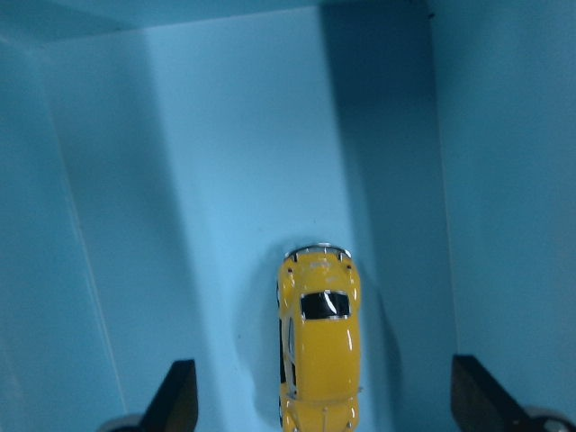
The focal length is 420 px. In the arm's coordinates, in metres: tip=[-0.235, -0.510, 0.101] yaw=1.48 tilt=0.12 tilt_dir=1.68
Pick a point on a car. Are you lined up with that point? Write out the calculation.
Car: at (319, 292)
Going straight down, the gripper lands at: (298, 312)
Gap right in the image ≈ 0.012 m
Gap up in the image ≈ 0.010 m
Image right, in the arm's axes = (cos(yaw), sin(yaw)) = (cos(1.48), sin(1.48)) = (0.091, 0.996)
Image up, in the arm's axes = (-sin(yaw), cos(yaw)) = (-0.996, 0.091)
Move = gap right × image right + gap up × image up = 0.012 × (0.091, 0.996) + 0.010 × (-0.996, 0.091) = (-0.009, 0.013) m
Target = tip + move = (-0.235, -0.510) + (-0.009, 0.013) = (-0.244, -0.497) m
Length of the move = √((-0.009)² + 0.013²) = 0.016 m
Lined up (within 0.02 m)? 0.016 < 0.02, so yes
